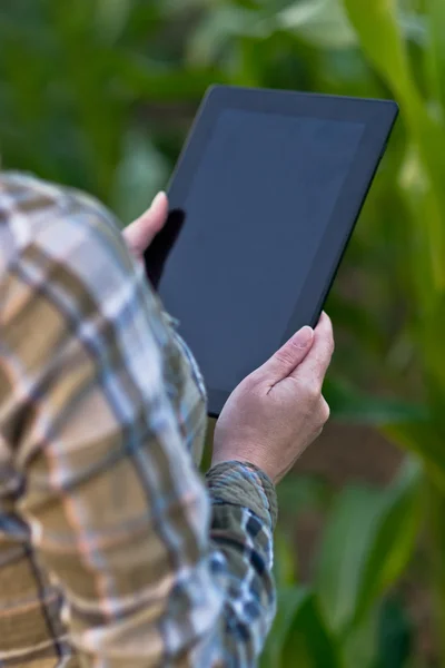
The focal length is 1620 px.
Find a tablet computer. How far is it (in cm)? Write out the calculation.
Pixel: (261, 219)
Endpoints: (210, 413), (317, 95)
Size in pixels = √((317 − 210)² + (413 − 95)²) = 336 px
True size ≈ 22.5 cm
Distance = focal length × true size ÷ size in pixels = 1620 × 22.5 ÷ 336 = 108.5 cm
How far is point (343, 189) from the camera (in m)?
1.050
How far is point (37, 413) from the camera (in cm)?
77.2
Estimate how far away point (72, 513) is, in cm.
78.2
